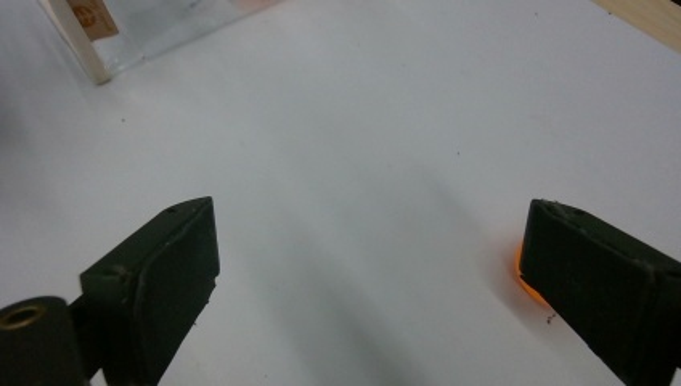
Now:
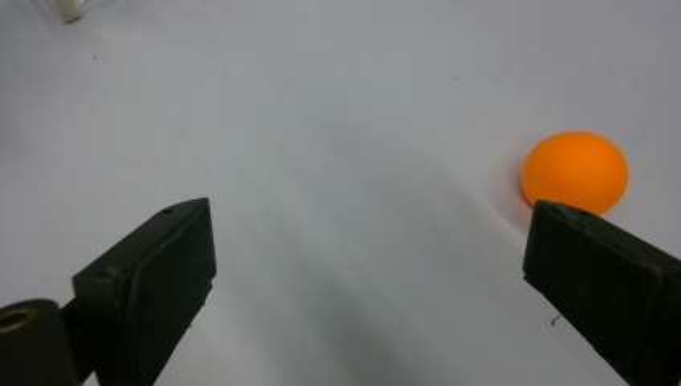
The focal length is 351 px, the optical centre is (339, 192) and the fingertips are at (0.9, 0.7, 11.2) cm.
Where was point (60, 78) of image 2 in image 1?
[90, 140]
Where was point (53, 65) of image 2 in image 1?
[84, 127]
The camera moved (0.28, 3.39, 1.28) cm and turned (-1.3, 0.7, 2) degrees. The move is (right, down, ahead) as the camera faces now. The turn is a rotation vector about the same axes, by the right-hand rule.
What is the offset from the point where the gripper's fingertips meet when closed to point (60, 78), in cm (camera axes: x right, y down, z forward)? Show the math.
Same point in image 1: (90, 140)
Lens distortion: small
With the camera's turn undone = (90, 140) rotated by (1.3, -0.7, -2) degrees = (81, 140)
Shift in y = 140 - 78 = 62 px
Pixels from centre = 140 - 192 = -52 px
Depth = (focal length * move down - pixels from centre * move ahead) / shift = (351 * 3.39 - (-52) * 1.28) / 62 = (1189.89 - (-66.56)) / 62 = 1256.45 / 62 = 20.3 cm
Right of the camera ~ -16.4 cm
Down from the camera ~ -6.7 cm
From the fingertips = (right, down, depth) - fingertips = (-16.4, -6.7, 20.3) - (0.9, 0.7, 11.2) = (-17.3, -7.4, 9.1) cm
Would the fingertips close on that exact spot? no
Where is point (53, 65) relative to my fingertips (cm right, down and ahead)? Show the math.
Same point in image 1: (84, 127)
Lens distortion: small
With the camera's turn undone = (84, 127) rotated by (1.3, -0.7, -2) degrees = (74, 127)
Shift in y = 127 - 65 = 62 px
Pixels from centre = 127 - 192 = -65 px
Depth = (focal length * move down - pixels from centre * move ahead) / shift = (351 * 3.39 - (-65) * 1.28) / 62 = (1189.89 - (-83.2)) / 62 = 1273.09 / 62 = 20.5 cm
Right of the camera ~ -16.9 cm
Down from the camera ~ -7.5 cm
From the fingertips = (right, down, depth) - fingertips = (-16.9, -7.5, 20.5) - (0.9, 0.7, 11.2) = (-17.8, -8.2, 9.3) cm
Would the fingertips close on that exact spot? no
